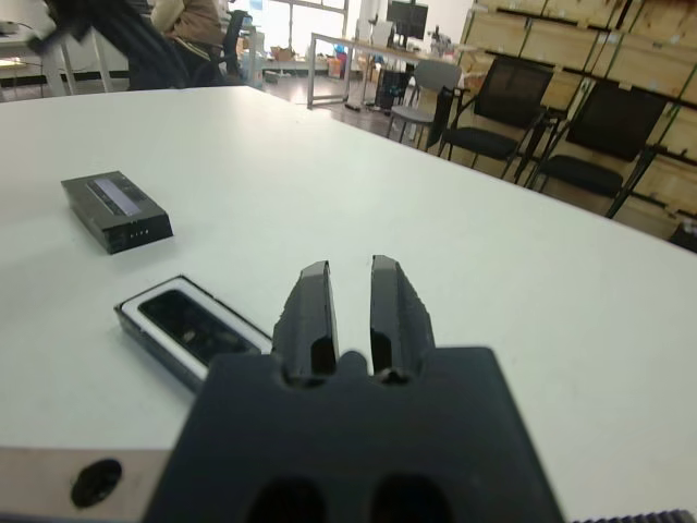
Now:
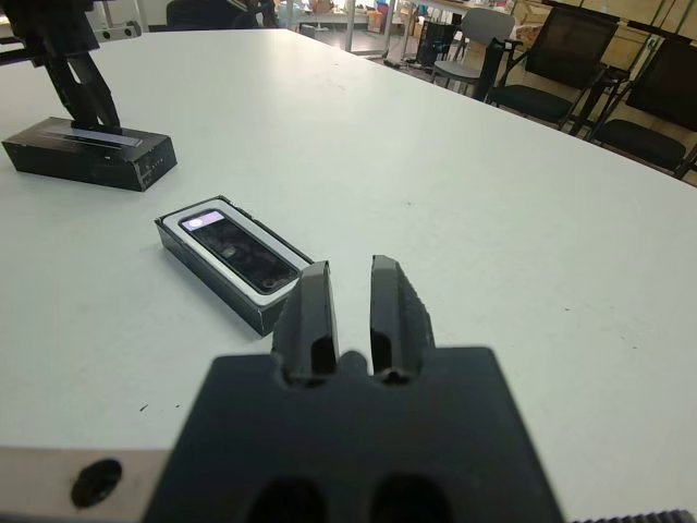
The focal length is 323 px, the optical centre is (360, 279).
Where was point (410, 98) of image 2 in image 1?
[366, 155]
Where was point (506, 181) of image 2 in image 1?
[456, 235]
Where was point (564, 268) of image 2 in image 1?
[510, 321]
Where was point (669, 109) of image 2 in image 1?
[605, 144]
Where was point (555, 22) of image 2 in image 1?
[498, 71]
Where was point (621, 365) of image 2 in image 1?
[563, 416]
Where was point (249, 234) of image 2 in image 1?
[209, 314]
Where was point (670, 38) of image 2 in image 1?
[600, 81]
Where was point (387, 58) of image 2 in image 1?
[347, 102]
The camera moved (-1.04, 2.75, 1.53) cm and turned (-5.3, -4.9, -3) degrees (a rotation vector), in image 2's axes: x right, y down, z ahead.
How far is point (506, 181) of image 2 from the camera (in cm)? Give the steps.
Same point in image 1: (456, 235)
Lens distortion: small
Corrected for the turn = (456, 235) rotated by (5.3, 4.9, 3) degrees = (492, 208)
Disparity in y = 208 - 181 = 27 px
Pixels from centre = 208 - 279 = -71 px
Depth = (focal length · move down - pixels from centre · move ahead) / disparity = (323 · 2.75 - (-71) · 1.53) / 27 = (888.25 - (-108.63)) / 27 = 996.88 / 27 = 36.9 cm
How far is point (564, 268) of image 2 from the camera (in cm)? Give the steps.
Same point in image 1: (510, 321)
Lens distortion: small
Corrected for the turn = (510, 321) rotated by (5.3, 4.9, 3) degrees = (542, 301)
Disparity in y = 301 - 268 = 33 px
Pixels from centre = 301 - 279 = 22 px
Depth = (focal length · move down - pixels from centre · move ahead) / disparity = (323 · 2.75 - 22 · 1.53) / 33 = (888.25 - 33.66) / 33 = 854.59 / 33 = 25.9 cm
